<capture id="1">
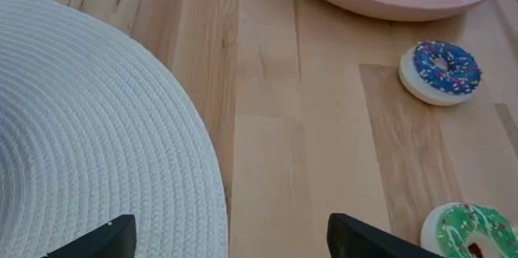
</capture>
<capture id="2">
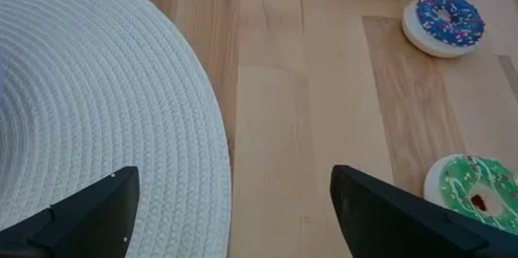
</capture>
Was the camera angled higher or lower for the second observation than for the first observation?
lower

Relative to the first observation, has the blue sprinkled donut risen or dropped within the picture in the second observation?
risen

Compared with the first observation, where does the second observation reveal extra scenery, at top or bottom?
bottom

